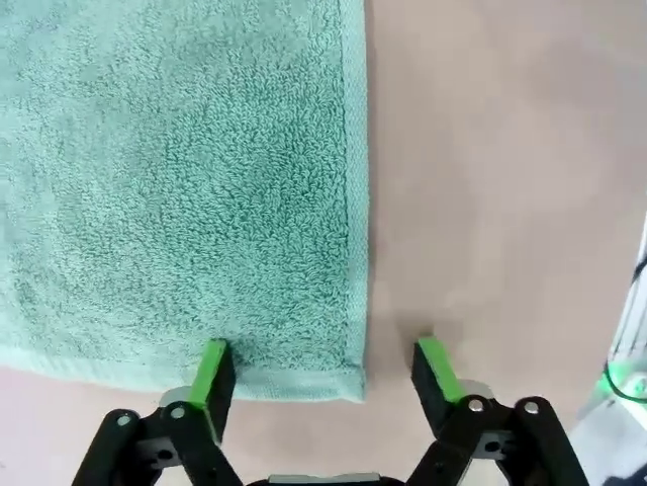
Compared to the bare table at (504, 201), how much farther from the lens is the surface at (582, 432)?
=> 191 millimeters
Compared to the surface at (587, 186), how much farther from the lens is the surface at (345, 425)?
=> 43 millimeters
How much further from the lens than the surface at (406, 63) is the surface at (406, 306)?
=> 30 millimeters
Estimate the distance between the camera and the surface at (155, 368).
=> 152 millimeters
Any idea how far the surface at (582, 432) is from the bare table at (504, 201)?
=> 383 millimeters
